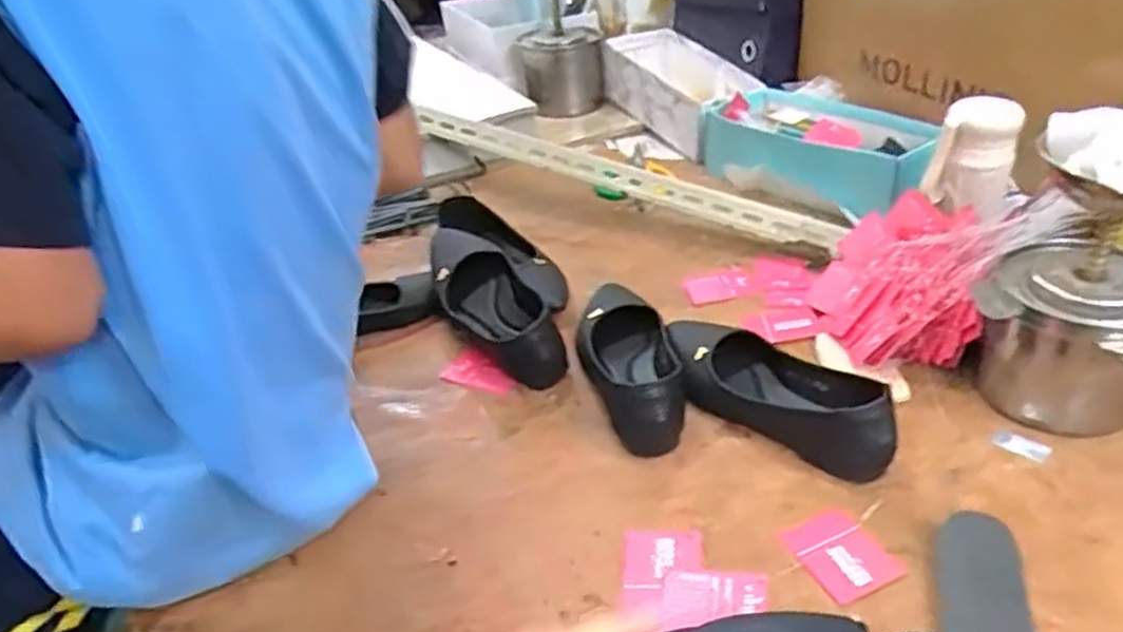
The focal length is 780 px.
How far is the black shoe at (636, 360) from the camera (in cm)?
72.0
